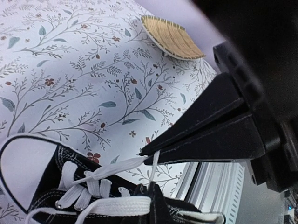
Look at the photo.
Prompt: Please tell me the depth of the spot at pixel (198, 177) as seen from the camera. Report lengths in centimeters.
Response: 24.6 centimeters

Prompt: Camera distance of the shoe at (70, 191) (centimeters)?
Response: 10.0 centimeters

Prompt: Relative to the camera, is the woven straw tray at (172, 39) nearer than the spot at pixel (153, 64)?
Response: no

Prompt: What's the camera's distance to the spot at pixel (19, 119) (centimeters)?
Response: 14.9 centimeters

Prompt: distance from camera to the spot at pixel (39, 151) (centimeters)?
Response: 14.8 centimeters

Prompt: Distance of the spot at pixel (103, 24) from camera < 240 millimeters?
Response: no

